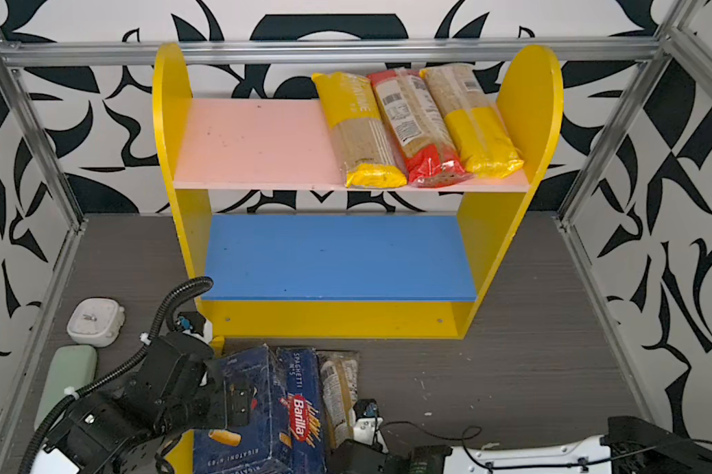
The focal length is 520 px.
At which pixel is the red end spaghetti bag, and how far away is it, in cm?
(419, 129), 72.9 cm
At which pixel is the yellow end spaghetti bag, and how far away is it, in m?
(485, 142), 0.719 m
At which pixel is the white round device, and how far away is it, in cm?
(93, 321), 100.1 cm
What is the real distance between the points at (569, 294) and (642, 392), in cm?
24.0
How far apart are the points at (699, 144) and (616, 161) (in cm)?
22.2
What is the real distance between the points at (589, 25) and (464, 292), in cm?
53.6
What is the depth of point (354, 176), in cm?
67.2
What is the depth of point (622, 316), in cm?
109.1
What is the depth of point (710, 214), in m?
0.85
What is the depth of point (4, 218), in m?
1.01
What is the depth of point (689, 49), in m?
0.86
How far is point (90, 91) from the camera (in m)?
1.02
